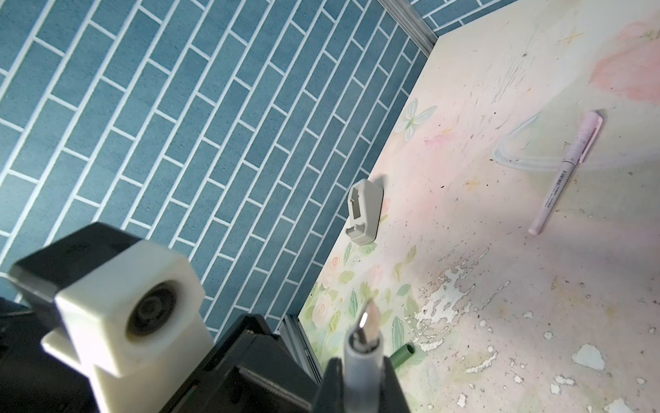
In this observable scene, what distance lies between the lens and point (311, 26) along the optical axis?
0.60 metres

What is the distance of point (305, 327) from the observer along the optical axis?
0.60 m

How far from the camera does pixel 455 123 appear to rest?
470 mm

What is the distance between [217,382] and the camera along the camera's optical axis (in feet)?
0.43

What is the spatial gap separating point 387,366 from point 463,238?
0.32 metres

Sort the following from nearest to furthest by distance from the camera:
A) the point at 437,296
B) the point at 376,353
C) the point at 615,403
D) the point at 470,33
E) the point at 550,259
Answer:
the point at 376,353
the point at 615,403
the point at 550,259
the point at 437,296
the point at 470,33

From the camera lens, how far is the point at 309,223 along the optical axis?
68.2 cm

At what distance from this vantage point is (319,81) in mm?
629

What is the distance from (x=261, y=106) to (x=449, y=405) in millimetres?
570

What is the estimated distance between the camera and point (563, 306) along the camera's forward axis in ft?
0.77

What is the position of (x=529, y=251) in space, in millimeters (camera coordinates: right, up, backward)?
(218, -46, -282)

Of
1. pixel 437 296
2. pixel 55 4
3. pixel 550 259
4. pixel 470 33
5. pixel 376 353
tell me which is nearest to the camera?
pixel 376 353

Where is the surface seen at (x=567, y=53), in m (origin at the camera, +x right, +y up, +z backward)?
(0.316, 0.191, -0.343)

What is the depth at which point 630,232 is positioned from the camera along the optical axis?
217 mm

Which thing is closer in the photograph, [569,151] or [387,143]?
[569,151]

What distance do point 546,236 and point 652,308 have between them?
3.85 inches

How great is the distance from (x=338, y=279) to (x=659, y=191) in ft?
1.55

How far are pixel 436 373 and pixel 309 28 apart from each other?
0.63 meters

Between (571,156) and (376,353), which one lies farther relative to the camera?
(571,156)

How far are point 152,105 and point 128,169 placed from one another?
11.5 cm

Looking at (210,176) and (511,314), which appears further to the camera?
(210,176)

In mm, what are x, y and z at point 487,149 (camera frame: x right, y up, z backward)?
(232, 78, -387)

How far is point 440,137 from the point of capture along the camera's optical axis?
49.1cm
